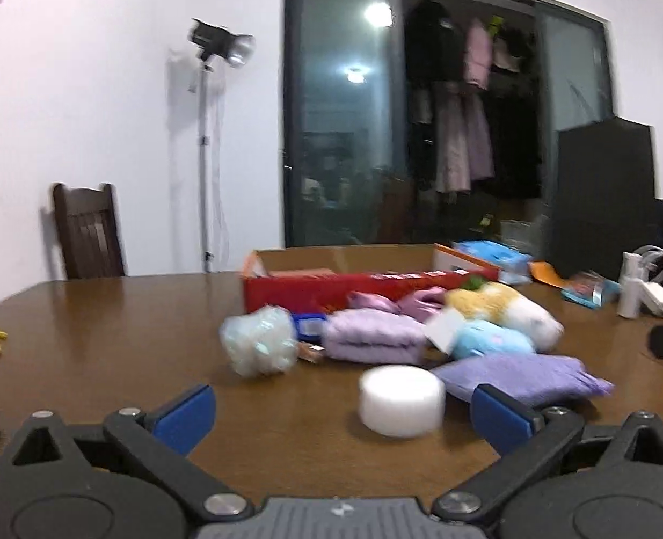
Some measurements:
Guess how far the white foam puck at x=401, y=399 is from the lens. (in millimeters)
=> Around 258 millimeters.
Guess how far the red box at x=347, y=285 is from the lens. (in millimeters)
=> Around 467 millimeters.
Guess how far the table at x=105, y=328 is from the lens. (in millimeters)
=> Around 479 millimeters.
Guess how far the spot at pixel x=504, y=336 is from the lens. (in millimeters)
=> Around 343 millimeters.
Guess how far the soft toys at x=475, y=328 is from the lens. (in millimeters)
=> Around 357 millimeters.
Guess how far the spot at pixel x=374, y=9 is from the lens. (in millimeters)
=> Around 1972 millimeters.
